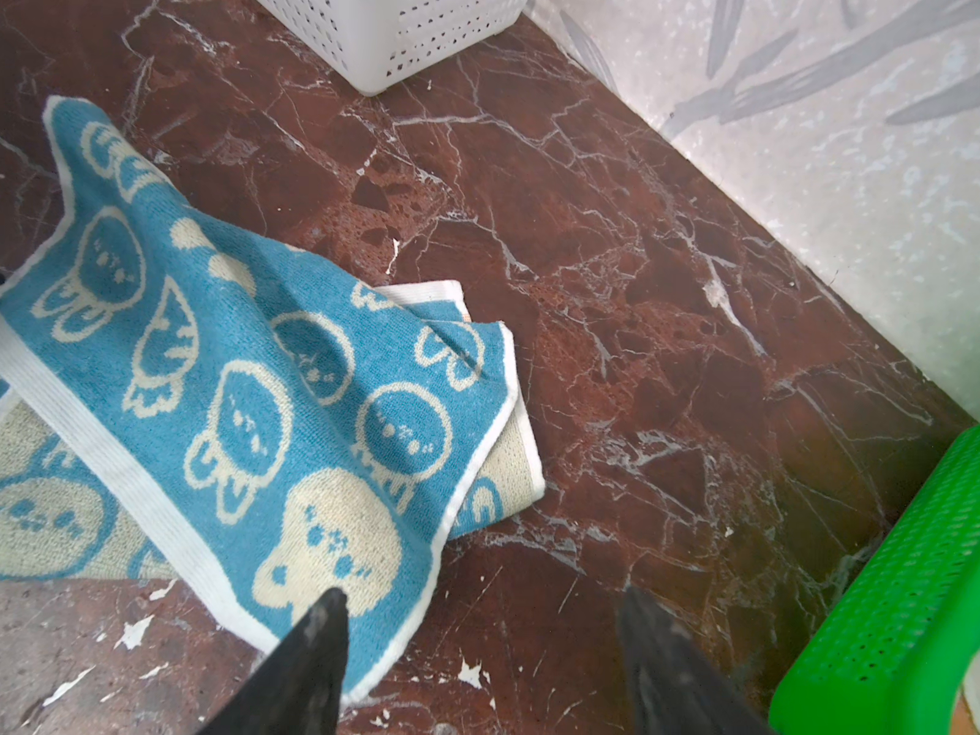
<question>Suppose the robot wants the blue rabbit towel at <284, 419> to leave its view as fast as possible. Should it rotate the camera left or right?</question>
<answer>right</answer>
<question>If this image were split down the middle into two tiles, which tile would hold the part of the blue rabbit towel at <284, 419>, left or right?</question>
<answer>left</answer>
